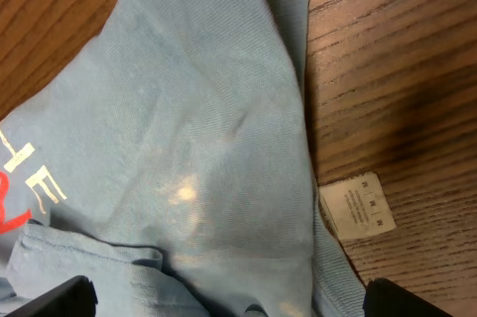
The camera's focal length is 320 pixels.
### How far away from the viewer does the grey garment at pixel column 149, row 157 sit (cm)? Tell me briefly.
The grey garment at pixel column 149, row 157 lies at roughly 16.1 cm from the camera.

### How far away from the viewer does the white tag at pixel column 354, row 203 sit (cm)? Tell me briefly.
The white tag at pixel column 354, row 203 lies at roughly 13.5 cm from the camera.

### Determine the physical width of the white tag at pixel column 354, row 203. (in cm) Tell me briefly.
The white tag at pixel column 354, row 203 has a width of 2.4 cm.

